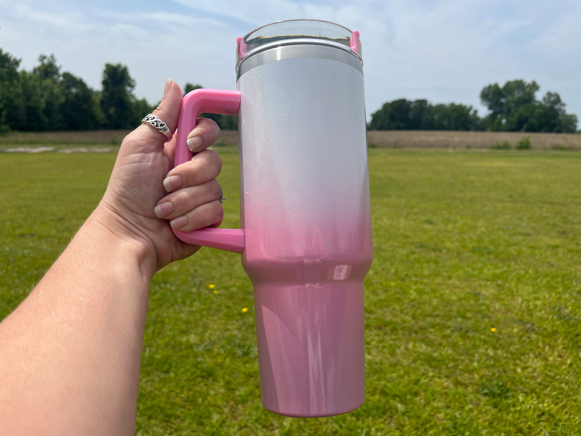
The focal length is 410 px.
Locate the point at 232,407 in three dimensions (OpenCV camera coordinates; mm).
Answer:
(-411, 1335, 2896)

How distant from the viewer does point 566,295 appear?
15.5ft

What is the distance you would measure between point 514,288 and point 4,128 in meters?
53.2

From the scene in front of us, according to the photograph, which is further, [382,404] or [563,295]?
[563,295]

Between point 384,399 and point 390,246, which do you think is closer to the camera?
point 384,399

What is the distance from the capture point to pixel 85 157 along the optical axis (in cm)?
2598

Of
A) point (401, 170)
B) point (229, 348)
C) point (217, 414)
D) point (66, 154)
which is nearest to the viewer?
point (217, 414)

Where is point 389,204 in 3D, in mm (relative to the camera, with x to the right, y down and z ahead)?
(2653, -360, 10969)

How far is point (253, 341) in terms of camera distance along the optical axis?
12.3 feet

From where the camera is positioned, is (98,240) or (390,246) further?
(390,246)

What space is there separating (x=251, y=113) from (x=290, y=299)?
0.47m

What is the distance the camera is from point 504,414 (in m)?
2.79

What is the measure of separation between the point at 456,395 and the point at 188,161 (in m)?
2.77

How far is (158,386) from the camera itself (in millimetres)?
3096

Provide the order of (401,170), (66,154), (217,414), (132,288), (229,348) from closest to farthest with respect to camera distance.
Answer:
(132,288), (217,414), (229,348), (401,170), (66,154)

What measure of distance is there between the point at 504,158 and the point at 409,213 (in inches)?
726

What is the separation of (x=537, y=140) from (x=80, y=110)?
56.7m

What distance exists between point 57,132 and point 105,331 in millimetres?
57195

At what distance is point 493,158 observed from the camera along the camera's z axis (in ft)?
81.9

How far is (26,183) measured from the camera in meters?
14.8

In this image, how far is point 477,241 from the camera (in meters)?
7.19

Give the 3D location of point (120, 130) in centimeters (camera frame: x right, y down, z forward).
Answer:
(-2066, -1065, 4975)

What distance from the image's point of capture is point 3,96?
1873 inches
